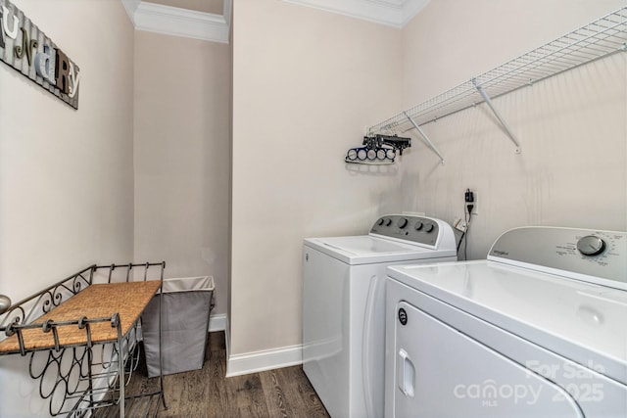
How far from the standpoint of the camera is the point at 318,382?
1622 millimetres

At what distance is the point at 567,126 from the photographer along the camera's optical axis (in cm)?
117

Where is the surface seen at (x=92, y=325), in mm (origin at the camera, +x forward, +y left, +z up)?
(1012, 781, -412)

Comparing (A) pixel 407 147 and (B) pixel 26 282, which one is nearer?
(B) pixel 26 282

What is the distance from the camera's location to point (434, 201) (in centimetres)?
190

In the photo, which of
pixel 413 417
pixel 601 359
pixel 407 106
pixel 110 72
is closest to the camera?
pixel 601 359

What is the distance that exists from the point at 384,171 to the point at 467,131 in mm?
675

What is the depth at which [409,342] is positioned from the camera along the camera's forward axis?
39.5 inches

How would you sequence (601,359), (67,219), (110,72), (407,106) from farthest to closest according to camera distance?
1. (407,106)
2. (110,72)
3. (67,219)
4. (601,359)

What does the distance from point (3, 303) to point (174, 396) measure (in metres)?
1.19

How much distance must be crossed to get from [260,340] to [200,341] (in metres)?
0.41

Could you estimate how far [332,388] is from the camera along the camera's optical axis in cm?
145

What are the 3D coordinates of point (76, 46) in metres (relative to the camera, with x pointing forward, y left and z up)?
(1.34, 1.10, 0.76)

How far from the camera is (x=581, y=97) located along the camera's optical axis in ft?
3.68

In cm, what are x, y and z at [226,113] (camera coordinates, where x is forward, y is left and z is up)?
(252, 76, 84)

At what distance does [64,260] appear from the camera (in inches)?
48.9

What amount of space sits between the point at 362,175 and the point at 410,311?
1.30m

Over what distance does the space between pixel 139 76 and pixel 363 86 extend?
179 centimetres

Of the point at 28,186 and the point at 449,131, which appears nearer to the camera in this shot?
the point at 28,186

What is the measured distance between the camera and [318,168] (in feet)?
6.66

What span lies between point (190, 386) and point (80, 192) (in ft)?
4.19

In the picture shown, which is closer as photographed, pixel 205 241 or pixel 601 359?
pixel 601 359

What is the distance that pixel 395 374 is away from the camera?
1081mm
